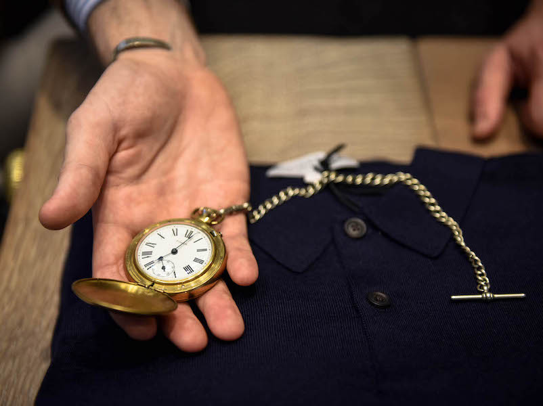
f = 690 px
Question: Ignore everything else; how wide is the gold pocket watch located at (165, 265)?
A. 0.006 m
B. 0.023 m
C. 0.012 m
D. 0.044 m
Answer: D

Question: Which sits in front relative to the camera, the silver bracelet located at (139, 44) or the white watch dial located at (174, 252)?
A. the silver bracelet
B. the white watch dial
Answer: B

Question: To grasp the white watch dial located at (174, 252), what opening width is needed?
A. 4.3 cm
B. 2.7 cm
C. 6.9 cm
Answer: A

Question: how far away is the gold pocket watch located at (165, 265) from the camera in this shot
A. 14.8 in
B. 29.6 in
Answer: A

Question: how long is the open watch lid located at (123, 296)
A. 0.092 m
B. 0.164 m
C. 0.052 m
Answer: C

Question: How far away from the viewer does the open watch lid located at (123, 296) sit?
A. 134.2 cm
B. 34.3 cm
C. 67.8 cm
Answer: B

